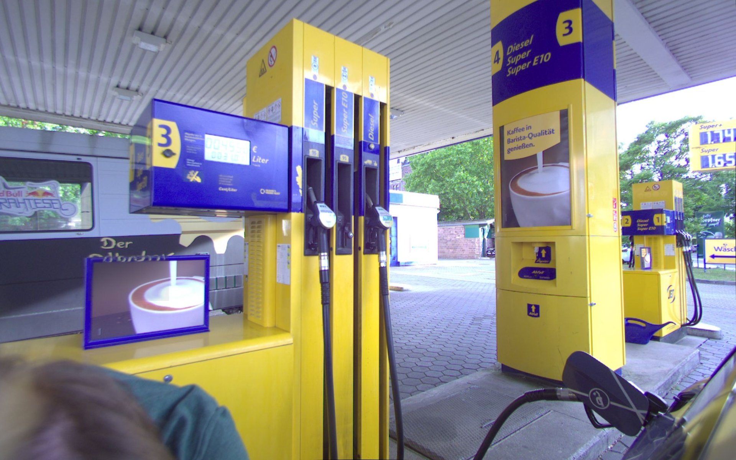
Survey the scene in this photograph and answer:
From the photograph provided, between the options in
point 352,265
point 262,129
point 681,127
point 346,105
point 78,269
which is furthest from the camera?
point 681,127

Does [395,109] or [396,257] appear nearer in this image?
[395,109]

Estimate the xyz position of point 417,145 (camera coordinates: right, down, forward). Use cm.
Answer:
(195, -275, 1357)

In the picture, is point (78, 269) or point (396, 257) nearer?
point (78, 269)

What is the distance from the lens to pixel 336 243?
806 inches

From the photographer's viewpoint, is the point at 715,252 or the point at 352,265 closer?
the point at 352,265

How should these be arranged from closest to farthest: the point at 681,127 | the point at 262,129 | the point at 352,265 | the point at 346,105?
the point at 262,129
the point at 346,105
the point at 352,265
the point at 681,127

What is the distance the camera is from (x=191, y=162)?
3.96ft

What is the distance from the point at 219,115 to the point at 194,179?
0.23 m

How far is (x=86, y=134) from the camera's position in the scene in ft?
14.8

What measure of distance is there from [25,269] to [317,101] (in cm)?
412

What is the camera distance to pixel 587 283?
47.4ft

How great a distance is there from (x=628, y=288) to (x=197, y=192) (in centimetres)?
598

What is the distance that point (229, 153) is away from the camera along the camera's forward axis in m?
1.28

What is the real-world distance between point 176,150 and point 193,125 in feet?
0.45

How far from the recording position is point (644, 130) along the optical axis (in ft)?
76.1

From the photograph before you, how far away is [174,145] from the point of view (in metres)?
1.36

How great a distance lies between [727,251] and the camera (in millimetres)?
18205

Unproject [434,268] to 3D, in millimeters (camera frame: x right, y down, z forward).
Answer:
(4089, 2351, 21818)

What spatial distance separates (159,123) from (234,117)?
0.26m

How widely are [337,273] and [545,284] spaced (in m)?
8.13

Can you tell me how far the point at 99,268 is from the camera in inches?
174

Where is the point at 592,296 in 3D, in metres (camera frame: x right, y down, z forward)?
(6.33, 1.88, 10.51)
